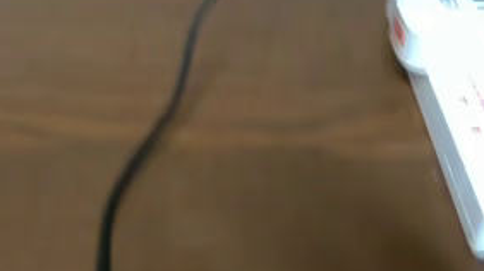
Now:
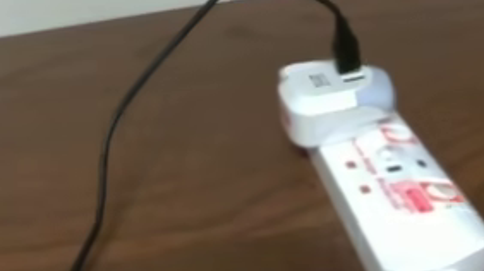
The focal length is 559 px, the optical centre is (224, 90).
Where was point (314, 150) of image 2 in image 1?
[422, 76]
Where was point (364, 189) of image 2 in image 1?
[475, 130]
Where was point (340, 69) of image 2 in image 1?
out of view
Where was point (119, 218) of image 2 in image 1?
[194, 104]
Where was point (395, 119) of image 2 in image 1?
out of view
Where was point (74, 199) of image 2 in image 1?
[150, 76]
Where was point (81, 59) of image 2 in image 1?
out of view
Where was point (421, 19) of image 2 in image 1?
out of view
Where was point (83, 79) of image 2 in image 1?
out of view
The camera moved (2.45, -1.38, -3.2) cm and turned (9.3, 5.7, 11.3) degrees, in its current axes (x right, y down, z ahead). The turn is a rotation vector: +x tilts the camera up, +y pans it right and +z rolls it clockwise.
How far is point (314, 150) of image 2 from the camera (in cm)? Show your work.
Match in image 1: (422, 76)
Lens distortion: small
Corrected for the turn = (422, 76) rotated by (-9.3, -5.7, -11.3) degrees = (365, 133)
Disparity in x = 365 - 314 = 51 px
Pixels from centre = 365 - 224 = 141 px
Depth = (focal length · move right - pixels from centre · move ahead) / disparity = (559 · 2.45 - 141 · (-3.2)) / 51 = (1369.55 - (-451.2)) / 51 = 1820.75 / 51 = 35.7 cm
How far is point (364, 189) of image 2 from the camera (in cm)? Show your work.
Match in image 1: (475, 130)
Lens distortion: small
Corrected for the turn = (475, 130) rotated by (-9.3, -5.7, -11.3) degrees = (426, 175)
Disparity in x = 426 - 364 = 62 px
Pixels from centre = 426 - 224 = 202 px
Depth = (focal length · move right - pixels from centre · move ahead) / disparity = (559 · 2.45 - 202 · (-3.2)) / 62 = (1369.55 - (-646.4)) / 62 = 2015.95 / 62 = 32.5 cm
